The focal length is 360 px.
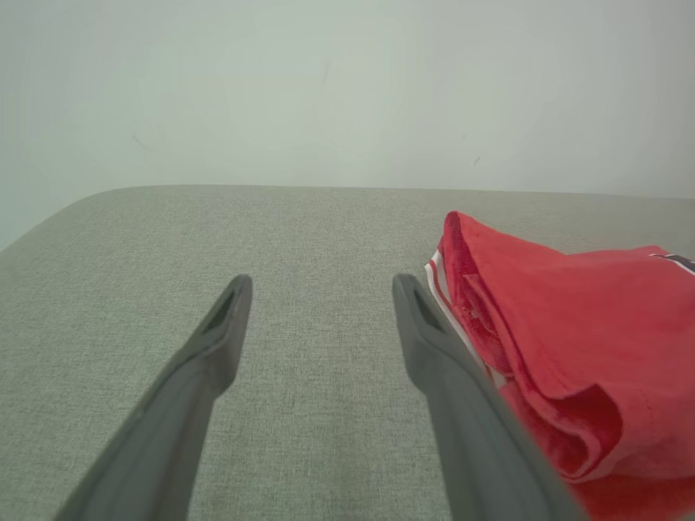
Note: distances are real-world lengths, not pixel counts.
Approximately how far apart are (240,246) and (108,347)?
0.135 m

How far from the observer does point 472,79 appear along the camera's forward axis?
0.584 meters

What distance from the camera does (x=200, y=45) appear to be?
0.528m

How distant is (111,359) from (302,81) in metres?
0.507

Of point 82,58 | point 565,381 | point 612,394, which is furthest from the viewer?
point 82,58

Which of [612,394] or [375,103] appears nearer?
[612,394]

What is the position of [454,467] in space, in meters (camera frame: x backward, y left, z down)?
(-0.067, -0.021, 0.040)

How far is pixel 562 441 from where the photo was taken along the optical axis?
0.481 ft

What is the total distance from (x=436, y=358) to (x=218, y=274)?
0.761 ft

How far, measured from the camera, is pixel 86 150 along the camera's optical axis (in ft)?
1.887

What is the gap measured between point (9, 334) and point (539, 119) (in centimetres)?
74.7

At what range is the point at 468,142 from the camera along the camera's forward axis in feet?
2.073

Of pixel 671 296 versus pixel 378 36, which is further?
pixel 378 36

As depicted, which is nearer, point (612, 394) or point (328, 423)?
point (612, 394)

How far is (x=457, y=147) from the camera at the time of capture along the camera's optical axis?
2.080 feet

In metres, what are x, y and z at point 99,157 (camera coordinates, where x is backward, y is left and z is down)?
(-0.583, 0.433, -0.182)

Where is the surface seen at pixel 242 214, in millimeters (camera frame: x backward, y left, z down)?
(-372, 112, -49)

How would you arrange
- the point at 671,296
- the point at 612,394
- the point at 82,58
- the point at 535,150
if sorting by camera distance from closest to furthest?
the point at 612,394 → the point at 671,296 → the point at 82,58 → the point at 535,150

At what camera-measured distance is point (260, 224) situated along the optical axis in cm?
35.0

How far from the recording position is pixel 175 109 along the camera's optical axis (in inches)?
22.17

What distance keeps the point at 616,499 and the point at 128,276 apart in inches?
13.10

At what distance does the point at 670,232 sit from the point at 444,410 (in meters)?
0.470

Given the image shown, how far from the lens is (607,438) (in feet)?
0.407
